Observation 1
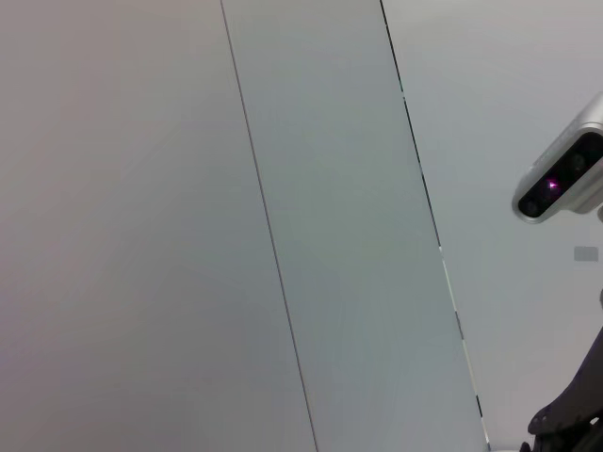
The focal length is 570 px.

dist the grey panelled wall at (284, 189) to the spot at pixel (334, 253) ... 4.2 in
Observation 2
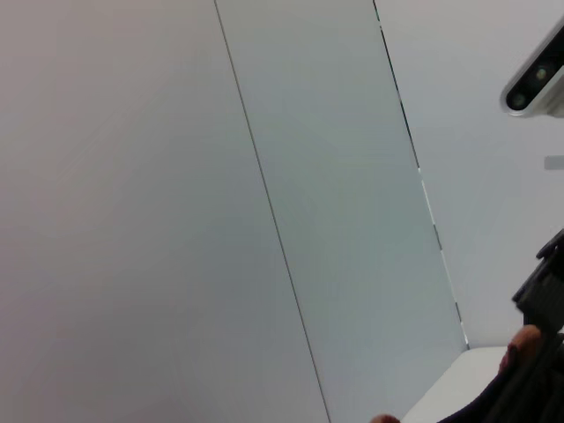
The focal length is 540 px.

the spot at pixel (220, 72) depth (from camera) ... 22.4 in
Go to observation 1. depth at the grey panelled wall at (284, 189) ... 24.8 in
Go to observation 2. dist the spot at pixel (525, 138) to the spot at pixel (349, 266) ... 13.4 in
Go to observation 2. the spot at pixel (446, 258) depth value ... 35.4 in
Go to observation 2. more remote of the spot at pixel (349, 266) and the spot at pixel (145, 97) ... the spot at pixel (349, 266)
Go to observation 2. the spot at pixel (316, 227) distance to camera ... 26.1 in
